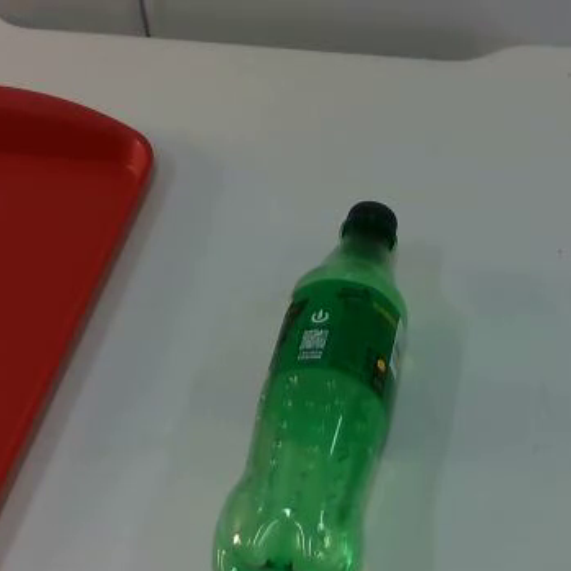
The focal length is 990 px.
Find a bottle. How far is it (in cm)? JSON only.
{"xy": [287, 544], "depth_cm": 40.9}
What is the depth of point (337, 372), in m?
0.45
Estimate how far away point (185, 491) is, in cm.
48.1
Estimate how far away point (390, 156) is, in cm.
65.5
